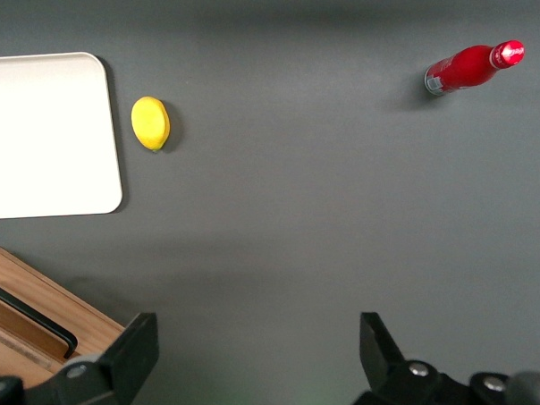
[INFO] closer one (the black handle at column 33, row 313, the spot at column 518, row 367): the black handle at column 33, row 313
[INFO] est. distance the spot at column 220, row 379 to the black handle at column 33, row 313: 35 cm
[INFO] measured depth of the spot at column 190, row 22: 56 cm
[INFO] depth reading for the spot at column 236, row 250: 63 cm
